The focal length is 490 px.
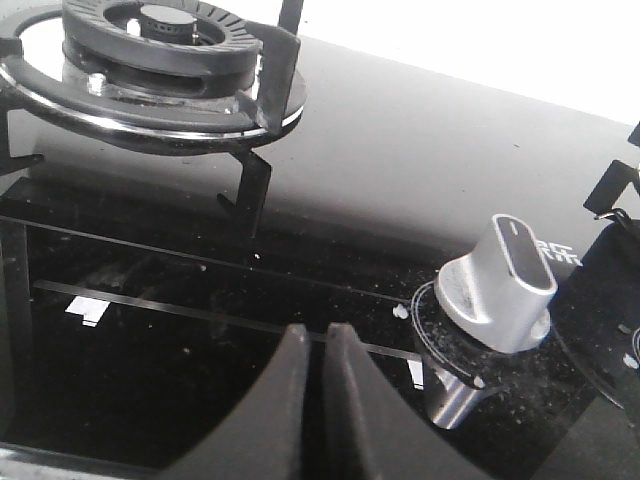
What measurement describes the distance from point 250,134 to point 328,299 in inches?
4.72

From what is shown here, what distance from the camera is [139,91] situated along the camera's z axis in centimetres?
26.3

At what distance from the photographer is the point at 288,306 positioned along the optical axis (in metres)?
0.18

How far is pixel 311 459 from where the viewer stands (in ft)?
0.30

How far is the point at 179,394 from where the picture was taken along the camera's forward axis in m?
0.14

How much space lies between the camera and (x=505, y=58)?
1.866ft

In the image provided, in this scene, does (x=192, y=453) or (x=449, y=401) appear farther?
(x=449, y=401)

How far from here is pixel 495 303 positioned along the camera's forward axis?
0.17 meters

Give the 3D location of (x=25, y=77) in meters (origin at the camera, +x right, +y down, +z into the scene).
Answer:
(-0.143, -0.069, 0.241)

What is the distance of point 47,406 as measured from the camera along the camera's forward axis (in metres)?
0.13

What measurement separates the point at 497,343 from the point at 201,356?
3.86 inches

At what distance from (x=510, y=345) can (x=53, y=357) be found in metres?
0.14

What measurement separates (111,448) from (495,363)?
0.13m

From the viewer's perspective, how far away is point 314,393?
10.9 centimetres

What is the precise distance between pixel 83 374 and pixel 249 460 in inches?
3.73

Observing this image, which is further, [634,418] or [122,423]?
[634,418]

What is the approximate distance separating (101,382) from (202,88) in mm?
183

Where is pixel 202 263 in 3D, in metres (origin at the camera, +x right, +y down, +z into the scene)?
(-0.044, 0.016, 0.183)

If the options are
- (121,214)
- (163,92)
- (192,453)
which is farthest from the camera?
(163,92)

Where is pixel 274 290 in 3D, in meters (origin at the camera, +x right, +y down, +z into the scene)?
(-0.017, 0.026, 0.181)

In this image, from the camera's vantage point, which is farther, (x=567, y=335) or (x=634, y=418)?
(x=567, y=335)

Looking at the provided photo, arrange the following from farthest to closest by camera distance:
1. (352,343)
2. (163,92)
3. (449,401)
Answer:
(163,92) → (449,401) → (352,343)

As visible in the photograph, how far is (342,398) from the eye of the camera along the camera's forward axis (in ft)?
0.27
